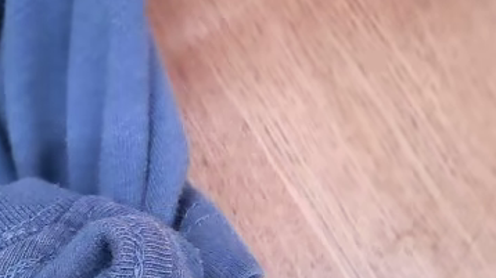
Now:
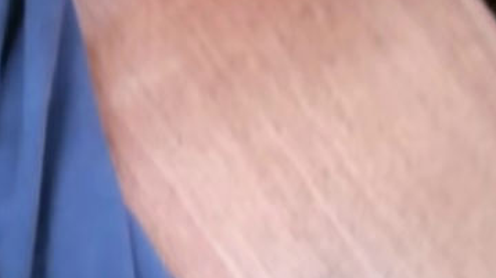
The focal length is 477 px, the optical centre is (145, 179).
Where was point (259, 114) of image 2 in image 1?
[345, 55]
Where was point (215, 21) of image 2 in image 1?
out of view
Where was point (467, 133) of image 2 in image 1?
out of view
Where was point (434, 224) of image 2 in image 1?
out of view
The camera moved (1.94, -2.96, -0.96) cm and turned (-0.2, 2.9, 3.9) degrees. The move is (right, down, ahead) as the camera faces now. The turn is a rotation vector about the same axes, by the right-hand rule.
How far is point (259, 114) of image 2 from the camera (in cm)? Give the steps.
Same point in image 1: (345, 55)
Lens distortion: small
Corrected for the turn = (345, 55) rotated by (0.2, -2.9, -3.9) degrees = (309, 43)
Shift in y = 43 − 114 = -71 px
Pixels from centre = 43 − 179 = -136 px
Depth = (focal length × move down − pixels from centre × move ahead) ÷ shift = (477 × (-2.96) − (-136) × (-0.96)) ÷ (-71) = (-1411.92 − 130.56) ÷ (-71) = -1542.48 ÷ (-71) = 21.7 cm
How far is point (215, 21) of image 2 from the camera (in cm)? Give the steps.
Same point in image 1: out of view, so can't triangulate
Estimated depth ≈ 22.6 cm
